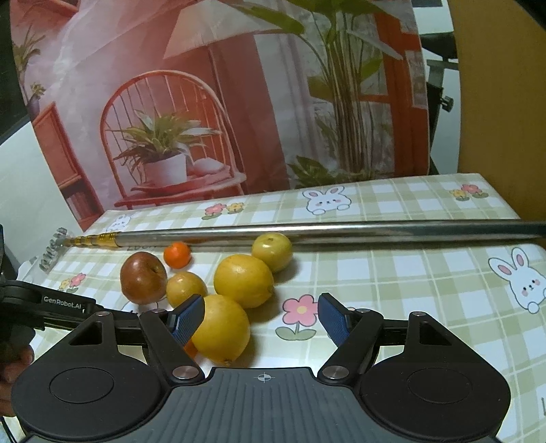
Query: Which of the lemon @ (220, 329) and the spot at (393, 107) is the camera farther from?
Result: spot at (393, 107)
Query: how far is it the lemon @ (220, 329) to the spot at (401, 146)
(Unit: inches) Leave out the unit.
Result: 23.3
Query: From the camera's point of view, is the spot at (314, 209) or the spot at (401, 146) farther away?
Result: spot at (401, 146)
